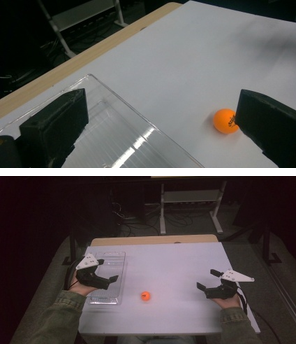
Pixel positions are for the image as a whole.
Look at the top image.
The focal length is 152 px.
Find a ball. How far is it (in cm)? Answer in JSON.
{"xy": [226, 121], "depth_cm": 23.4}
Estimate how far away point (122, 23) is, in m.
2.038
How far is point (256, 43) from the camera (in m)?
0.408
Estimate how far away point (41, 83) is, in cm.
41.5
